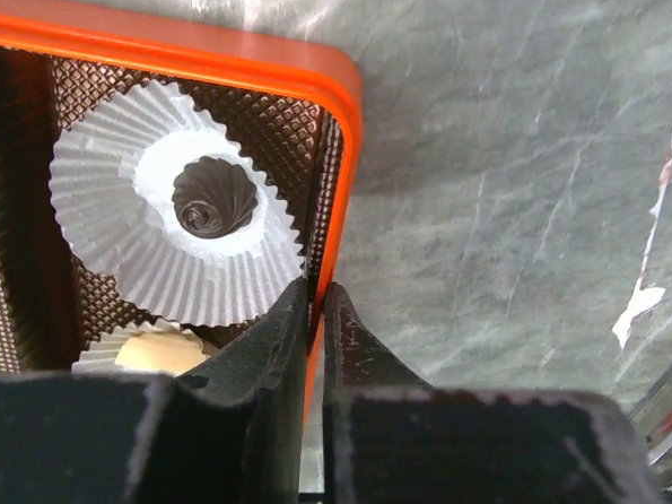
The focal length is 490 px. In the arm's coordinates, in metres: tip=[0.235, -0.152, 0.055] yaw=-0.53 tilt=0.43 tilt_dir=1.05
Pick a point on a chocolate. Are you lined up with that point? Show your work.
Chocolate: pixel (216, 192)
Going straight down, the gripper lands at: (325, 226)
Offset right in the picture: about -0.037 m
Offset up in the picture: about 0.021 m
Picture right, in the arm's axes = (cos(yaw), sin(yaw)) = (cos(-0.53), sin(-0.53)) = (0.863, -0.506)
Picture up, in the arm's axes = (-sin(yaw), cos(yaw)) = (0.506, 0.863)
Move = offset right * picture right + offset up * picture up = -0.037 * (0.863, -0.506) + 0.021 * (0.506, 0.863) = (-0.021, 0.037) m
Target = tip + move = (0.235, -0.152) + (-0.021, 0.037) = (0.214, -0.115) m
Distance to move = sqrt((-0.021)^2 + 0.037^2) = 0.043 m
Lined up (within 0.02 m)? 0.043 >= 0.02, so no
